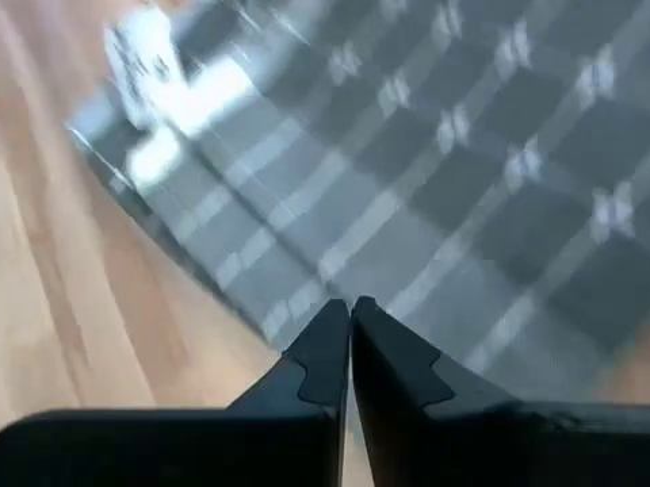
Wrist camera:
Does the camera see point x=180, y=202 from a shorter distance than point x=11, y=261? Yes
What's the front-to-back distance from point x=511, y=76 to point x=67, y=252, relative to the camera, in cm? 7.0 centimeters
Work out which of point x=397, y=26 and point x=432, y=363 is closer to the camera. Point x=432, y=363
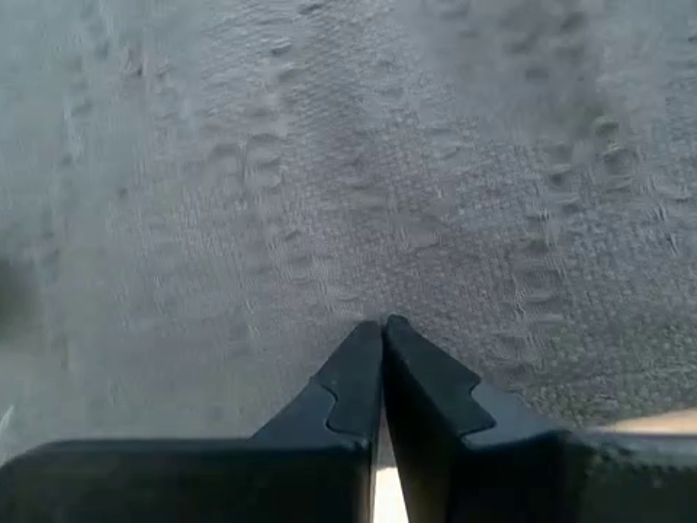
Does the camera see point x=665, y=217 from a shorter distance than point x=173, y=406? Yes
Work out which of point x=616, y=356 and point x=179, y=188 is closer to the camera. Point x=616, y=356
